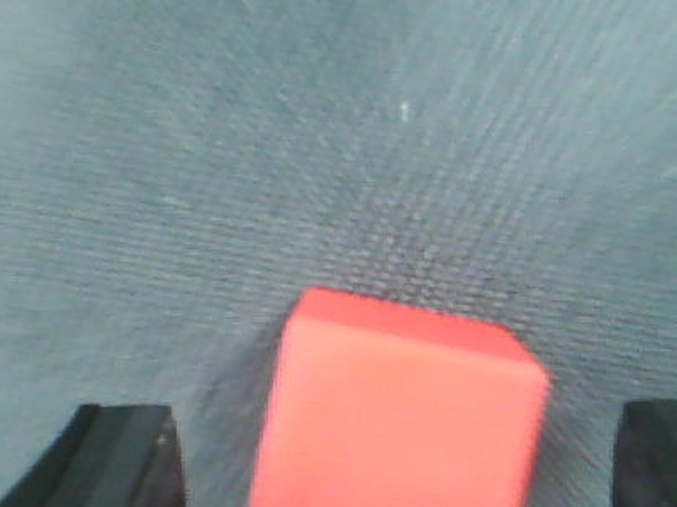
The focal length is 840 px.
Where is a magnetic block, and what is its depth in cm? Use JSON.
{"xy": [401, 426], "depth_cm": 13.4}
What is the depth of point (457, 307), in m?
0.169
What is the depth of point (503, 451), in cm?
13.5
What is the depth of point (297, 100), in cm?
16.7
